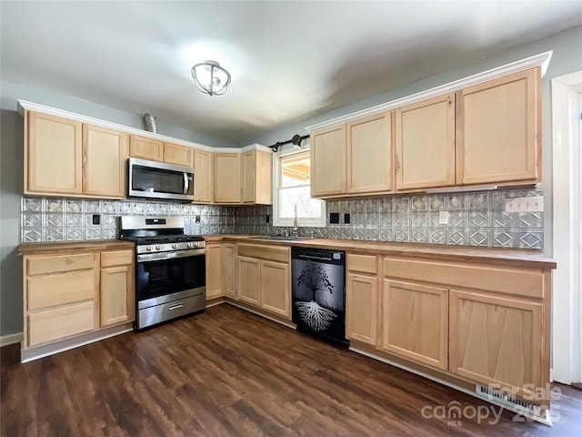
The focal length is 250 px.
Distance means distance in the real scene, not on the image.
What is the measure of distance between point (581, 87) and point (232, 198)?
3647 mm

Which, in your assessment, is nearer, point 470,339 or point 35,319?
point 470,339

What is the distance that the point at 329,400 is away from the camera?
1.62 metres

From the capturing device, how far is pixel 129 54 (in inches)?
80.4

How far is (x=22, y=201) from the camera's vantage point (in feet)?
8.14

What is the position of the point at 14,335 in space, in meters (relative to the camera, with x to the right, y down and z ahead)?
(-2.72, 1.15, 2.43)

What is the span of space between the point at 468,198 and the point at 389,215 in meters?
0.69

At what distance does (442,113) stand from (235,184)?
2.75 meters

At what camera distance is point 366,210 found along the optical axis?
9.11ft

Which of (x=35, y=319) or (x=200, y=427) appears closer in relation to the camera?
(x=200, y=427)

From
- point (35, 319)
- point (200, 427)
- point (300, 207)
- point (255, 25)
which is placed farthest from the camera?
point (300, 207)

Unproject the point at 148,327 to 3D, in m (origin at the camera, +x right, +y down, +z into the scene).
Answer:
(-1.55, 1.19, 2.71)

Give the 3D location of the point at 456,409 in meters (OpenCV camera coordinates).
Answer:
(1.03, 1.19, 1.55)

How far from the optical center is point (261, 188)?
12.1ft

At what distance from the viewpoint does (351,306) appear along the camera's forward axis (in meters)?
2.22

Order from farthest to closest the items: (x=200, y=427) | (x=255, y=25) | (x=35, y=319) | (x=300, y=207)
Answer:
(x=300, y=207)
(x=35, y=319)
(x=255, y=25)
(x=200, y=427)

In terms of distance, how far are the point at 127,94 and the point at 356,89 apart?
249 centimetres

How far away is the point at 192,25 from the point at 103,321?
2.72m

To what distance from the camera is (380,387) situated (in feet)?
5.74

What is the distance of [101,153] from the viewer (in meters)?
2.69

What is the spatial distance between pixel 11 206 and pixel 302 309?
3.06m

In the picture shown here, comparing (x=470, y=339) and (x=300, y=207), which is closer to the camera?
(x=470, y=339)

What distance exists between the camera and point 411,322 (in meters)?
1.88
